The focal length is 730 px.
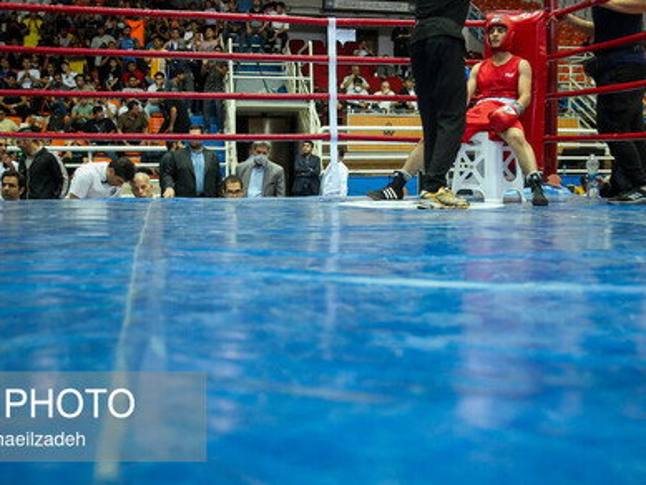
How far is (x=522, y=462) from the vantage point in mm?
441

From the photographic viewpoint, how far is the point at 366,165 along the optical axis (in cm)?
893

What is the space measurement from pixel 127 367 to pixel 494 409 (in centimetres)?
31

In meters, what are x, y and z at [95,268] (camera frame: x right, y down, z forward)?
(-0.36, 0.04, 1.20)

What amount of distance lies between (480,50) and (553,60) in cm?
957

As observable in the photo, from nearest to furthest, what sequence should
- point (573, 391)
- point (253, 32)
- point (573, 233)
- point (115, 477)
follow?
1. point (115, 477)
2. point (573, 391)
3. point (573, 233)
4. point (253, 32)

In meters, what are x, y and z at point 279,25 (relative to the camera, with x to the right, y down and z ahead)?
(-0.70, -3.55, 11.90)

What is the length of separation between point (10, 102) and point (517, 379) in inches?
366

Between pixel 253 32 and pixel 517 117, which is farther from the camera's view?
pixel 253 32

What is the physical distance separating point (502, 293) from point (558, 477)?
1.85 feet

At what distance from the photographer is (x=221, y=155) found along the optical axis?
789cm

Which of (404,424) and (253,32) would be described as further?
(253,32)

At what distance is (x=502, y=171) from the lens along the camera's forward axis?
3411mm

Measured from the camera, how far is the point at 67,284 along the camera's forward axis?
1.05m

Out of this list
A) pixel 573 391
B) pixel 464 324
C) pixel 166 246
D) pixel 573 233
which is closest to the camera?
pixel 573 391

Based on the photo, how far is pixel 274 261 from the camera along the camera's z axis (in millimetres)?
1294

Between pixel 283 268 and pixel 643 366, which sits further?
pixel 283 268

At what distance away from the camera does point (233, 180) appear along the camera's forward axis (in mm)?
4707

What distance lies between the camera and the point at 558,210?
2.65 m

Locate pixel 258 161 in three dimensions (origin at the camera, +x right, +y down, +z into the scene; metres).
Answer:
(-0.45, -0.57, 5.14)

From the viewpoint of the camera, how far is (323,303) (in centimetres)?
92

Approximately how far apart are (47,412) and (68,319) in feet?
0.94

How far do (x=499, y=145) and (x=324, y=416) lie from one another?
9.89 ft
